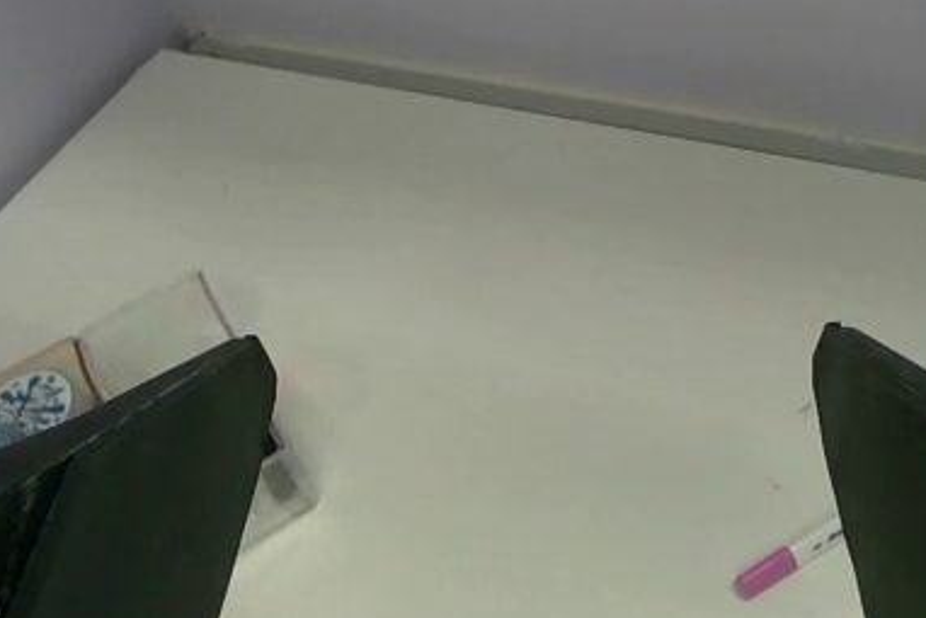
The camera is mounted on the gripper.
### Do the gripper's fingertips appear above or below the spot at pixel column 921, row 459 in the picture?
Above.

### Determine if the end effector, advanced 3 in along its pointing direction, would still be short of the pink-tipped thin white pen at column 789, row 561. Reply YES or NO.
YES.

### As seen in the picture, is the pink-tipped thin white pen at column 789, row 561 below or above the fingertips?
Below.

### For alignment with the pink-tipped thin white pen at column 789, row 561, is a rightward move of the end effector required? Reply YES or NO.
YES.

